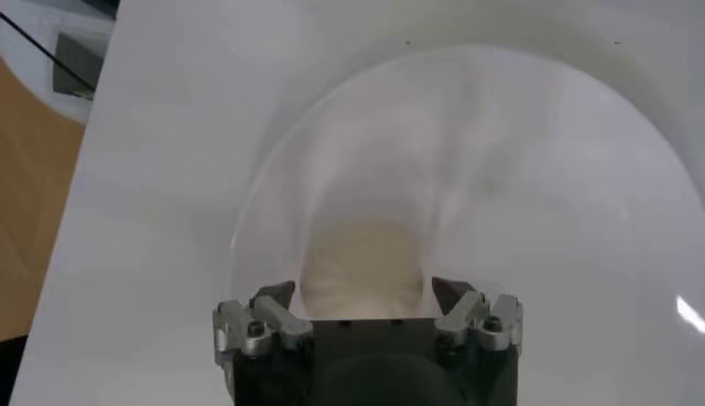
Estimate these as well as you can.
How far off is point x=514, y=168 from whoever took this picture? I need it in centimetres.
About 25.4cm from the camera.

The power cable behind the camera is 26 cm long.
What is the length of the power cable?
26 cm

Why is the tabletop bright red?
The tabletop isn't red; it is white.

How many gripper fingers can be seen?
Two

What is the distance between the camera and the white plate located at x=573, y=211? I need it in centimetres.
Looks like 25.6cm.

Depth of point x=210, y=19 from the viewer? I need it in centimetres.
25.7cm or so.

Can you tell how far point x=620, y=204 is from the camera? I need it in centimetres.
Roughly 25.3cm from the viewpoint.

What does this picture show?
A robot gripper is held over a pale round object on a large, round, whitish plate-like surface on a white table.

